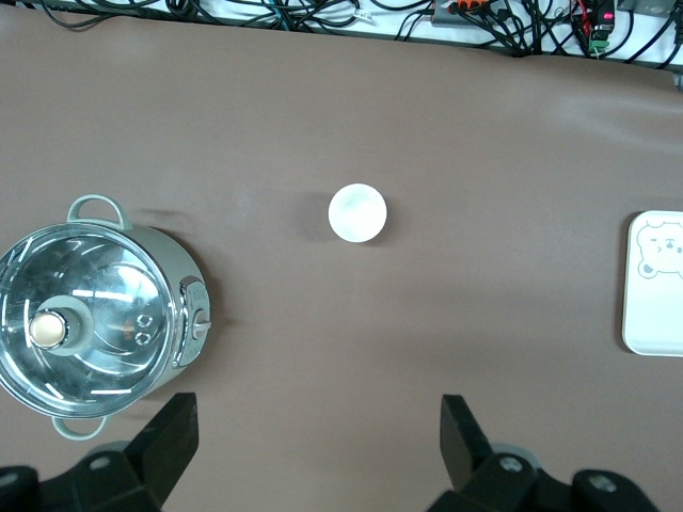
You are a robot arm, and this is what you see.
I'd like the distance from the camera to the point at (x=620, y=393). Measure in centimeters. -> It's roughly 63.8 cm from the lens.
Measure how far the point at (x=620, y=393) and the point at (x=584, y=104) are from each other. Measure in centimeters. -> That's roughly 45.1 cm.
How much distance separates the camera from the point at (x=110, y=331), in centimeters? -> Approximately 56.2 cm.
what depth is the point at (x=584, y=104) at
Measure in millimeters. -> Its depth is about 629 mm.
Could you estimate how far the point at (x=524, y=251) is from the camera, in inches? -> It's about 24.9 in away.
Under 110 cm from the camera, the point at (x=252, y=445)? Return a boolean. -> true
